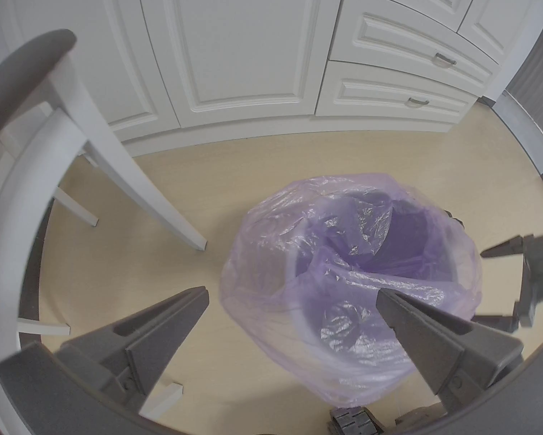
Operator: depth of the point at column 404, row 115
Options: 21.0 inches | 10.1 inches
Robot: 21.0 inches
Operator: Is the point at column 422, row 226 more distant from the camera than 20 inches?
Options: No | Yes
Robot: No
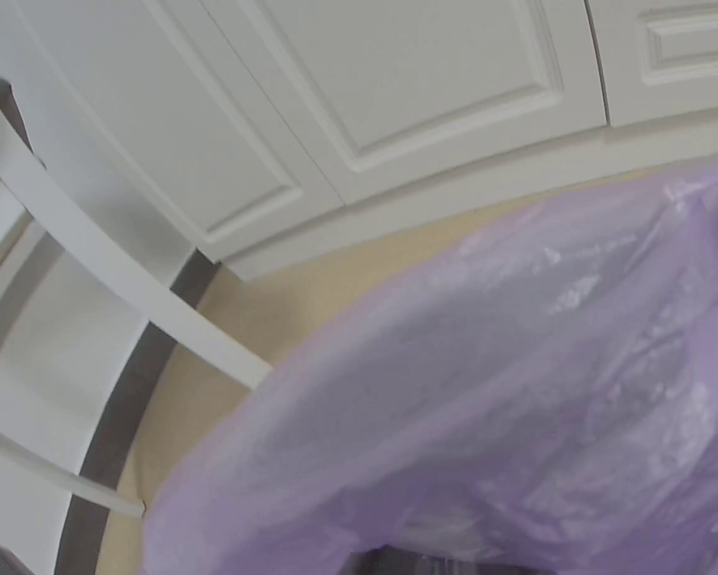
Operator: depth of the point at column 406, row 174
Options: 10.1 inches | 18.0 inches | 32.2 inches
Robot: 18.0 inches
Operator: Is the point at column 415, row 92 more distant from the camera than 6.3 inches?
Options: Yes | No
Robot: Yes
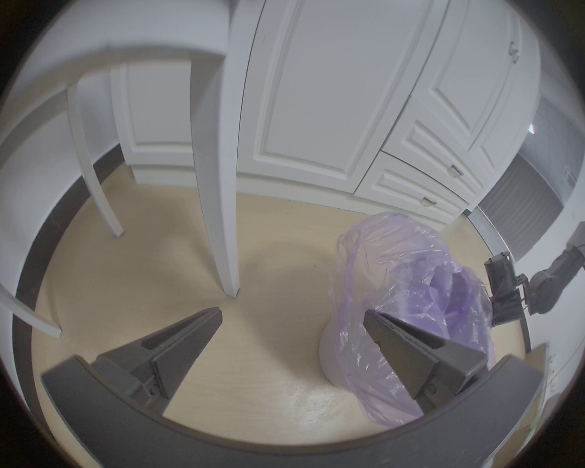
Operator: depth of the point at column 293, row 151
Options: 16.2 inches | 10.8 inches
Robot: 16.2 inches
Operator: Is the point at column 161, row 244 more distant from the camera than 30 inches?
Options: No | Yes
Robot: No
